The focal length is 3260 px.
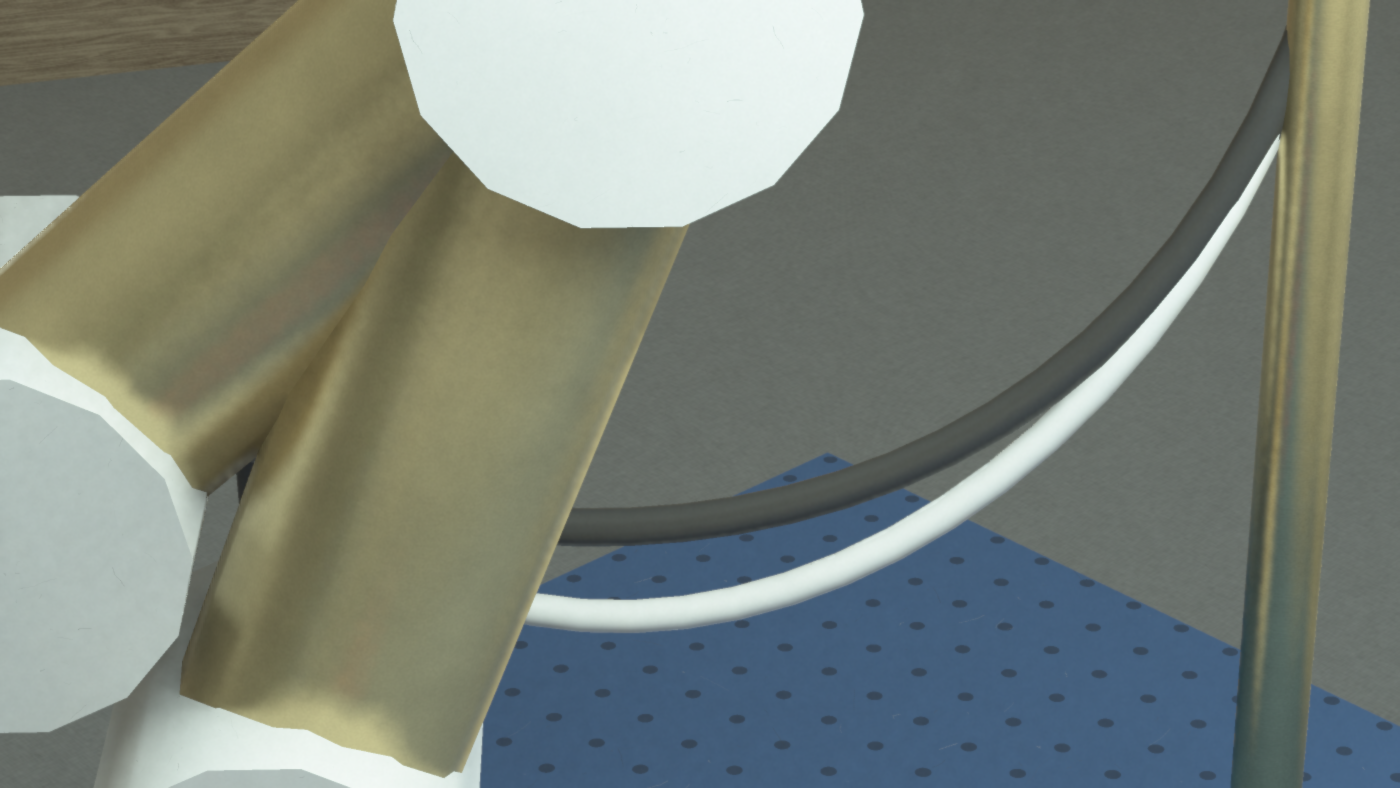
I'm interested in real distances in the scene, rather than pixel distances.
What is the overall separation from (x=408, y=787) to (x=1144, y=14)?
329.6 centimetres

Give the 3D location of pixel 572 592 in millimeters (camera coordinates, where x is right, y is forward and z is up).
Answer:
(-54, 1396, -85)

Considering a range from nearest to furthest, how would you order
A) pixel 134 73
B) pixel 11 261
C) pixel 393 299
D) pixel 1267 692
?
pixel 393 299, pixel 11 261, pixel 1267 692, pixel 134 73

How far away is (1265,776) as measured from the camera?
1056mm

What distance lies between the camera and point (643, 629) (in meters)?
1.080

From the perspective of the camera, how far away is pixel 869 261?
340.2 centimetres

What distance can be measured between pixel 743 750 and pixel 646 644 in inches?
3.53

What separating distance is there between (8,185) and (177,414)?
2.852 meters

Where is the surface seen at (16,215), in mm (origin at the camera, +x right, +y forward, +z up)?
(-191, 912, 50)

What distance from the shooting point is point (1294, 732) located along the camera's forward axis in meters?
1.049

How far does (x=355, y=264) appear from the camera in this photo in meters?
0.809

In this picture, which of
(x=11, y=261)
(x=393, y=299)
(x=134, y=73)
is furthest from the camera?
(x=134, y=73)

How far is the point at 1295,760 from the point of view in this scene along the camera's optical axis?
1.055 metres

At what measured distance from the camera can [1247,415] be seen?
3.083m

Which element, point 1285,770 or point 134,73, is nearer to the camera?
point 1285,770

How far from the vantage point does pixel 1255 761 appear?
1.055 meters

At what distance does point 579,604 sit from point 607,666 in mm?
262

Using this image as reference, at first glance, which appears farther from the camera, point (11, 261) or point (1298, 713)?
point (1298, 713)

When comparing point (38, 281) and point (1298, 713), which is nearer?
point (38, 281)

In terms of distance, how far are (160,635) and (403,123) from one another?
16.2 centimetres

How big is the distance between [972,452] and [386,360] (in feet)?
0.896

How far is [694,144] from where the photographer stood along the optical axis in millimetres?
762

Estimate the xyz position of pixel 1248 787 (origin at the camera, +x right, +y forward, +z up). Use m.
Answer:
(0.178, 1.061, -0.128)
